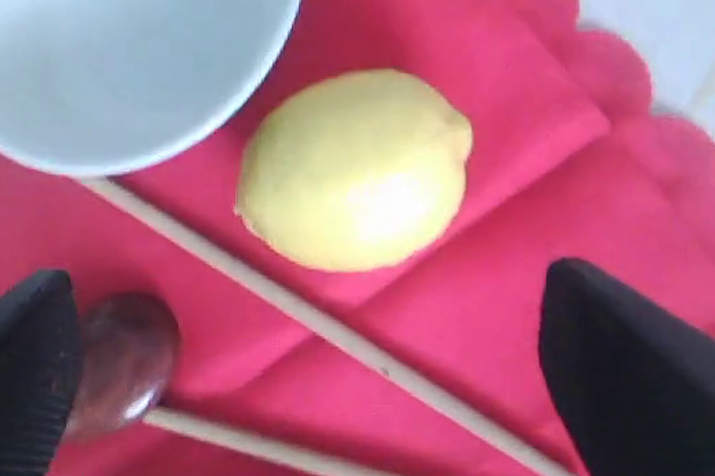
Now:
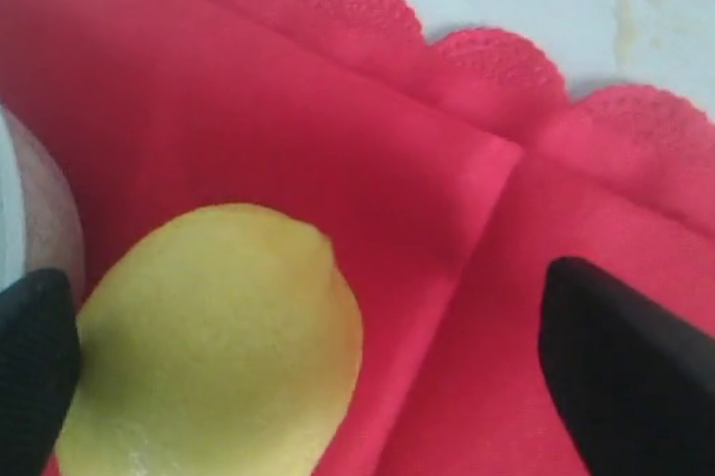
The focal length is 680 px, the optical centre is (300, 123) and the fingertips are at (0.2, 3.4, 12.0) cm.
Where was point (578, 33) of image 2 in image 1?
[677, 74]
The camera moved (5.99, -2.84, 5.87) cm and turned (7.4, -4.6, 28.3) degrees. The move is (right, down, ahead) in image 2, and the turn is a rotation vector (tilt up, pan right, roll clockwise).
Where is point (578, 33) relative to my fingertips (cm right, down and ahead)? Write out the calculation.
Same point in image 1: (677, 74)
Lens distortion: small
With the camera's turn undone = (677, 74) rotated by (-7.4, 4.6, -28.3) degrees = (692, -33)
Parallax in x = 692 - 578 = 114 px
Pixels from centre = 692 - 300 = 392 px
Depth = (focal length * move right - pixels from centre * move ahead) / parallax = (680 * 5.99 - 392 * 5.87) / 114 = (4073.2 - 2301.04) / 114 = 1772.16 / 114 = 15.5 cm
Right of the camera = (x - centre x) * depth / focal length = (578 - 300) * 15.5 / 680 = 6.3 cm
Down from the camera = (y - centre y) * depth / focal length = (33 - 123) * 15.5 / 680 = -2.1 cm
Offset = (right, down, depth) - fingertips = (6.3, -2.1, 15.5) - (0.2, 3.4, 12.0) = (6.1, -5.5, 3.5) cm
Would closing now pinch that exact spot? no
